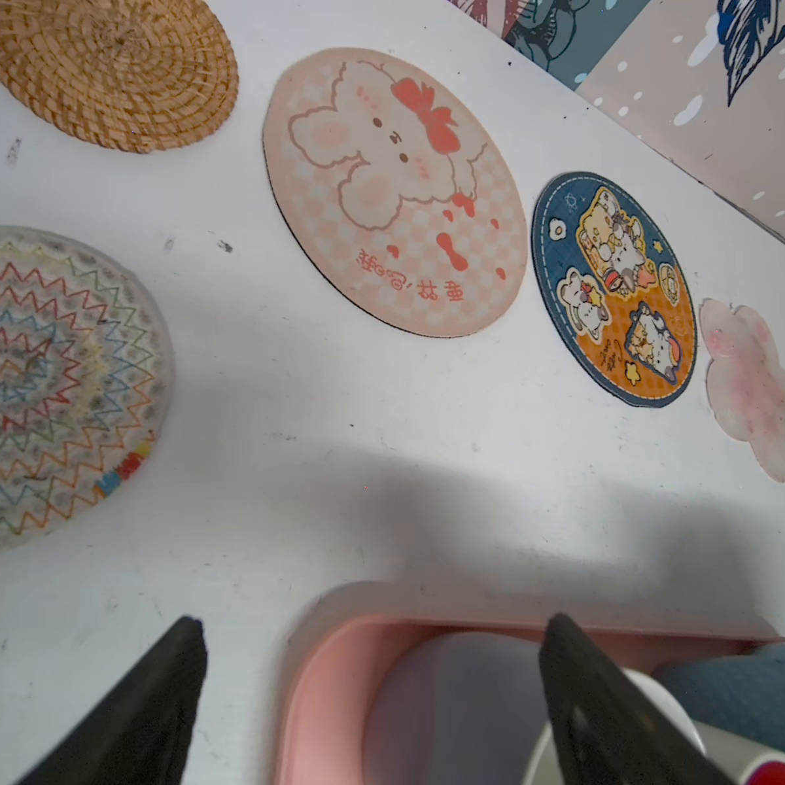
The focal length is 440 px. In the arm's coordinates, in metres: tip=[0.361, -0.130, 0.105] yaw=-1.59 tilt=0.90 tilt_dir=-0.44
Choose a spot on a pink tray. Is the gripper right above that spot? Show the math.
Pink tray: pixel (335, 685)
Going straight down, the gripper lands at: (262, 592)
Offset right in the picture ≈ 0.031 m
Offset up in the picture ≈ -0.032 m
Picture right, in the arm's axes = (cos(yaw), sin(yaw)) = (cos(-1.59), sin(-1.59)) = (-0.019, -1.000)
Picture up, in the arm's axes = (-sin(yaw), cos(yaw)) = (1.000, -0.019)
Move = offset right × picture right + offset up × picture up = 0.031 × (-0.019, -1.000) + (-0.032) × (1.000, -0.019) = (-0.033, -0.030) m
Goal = tip + move = (0.361, -0.130) + (-0.033, -0.030) = (0.328, -0.160) m
Distance to move = √((-0.033)² + (-0.030)²) = 0.045 m
Lined up (within 0.02 m)? 0.045 ≥ 0.02, so no
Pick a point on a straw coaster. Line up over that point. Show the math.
Straw coaster: pixel (122, 69)
Going straight down, the gripper lands at: (262, 592)
Offset right in the picture ≈ -0.082 m
Offset up in the picture ≈ 0.206 m
Picture right, in the arm's axes = (cos(yaw), sin(yaw)) = (cos(-1.59), sin(-1.59)) = (-0.019, -1.000)
Picture up, in the arm's axes = (-sin(yaw), cos(yaw)) = (1.000, -0.019)
Move = offset right × picture right + offset up × picture up = -0.082 × (-0.019, -1.000) + 0.206 × (1.000, -0.019) = (0.208, 0.078) m
Goal = tip + move = (0.361, -0.130) + (0.208, 0.078) = (0.569, -0.052) m
Distance to move = √(0.208² + 0.078²) = 0.222 m
Already lined up (within 0.02 m)? 0.222 ≥ 0.02, so no
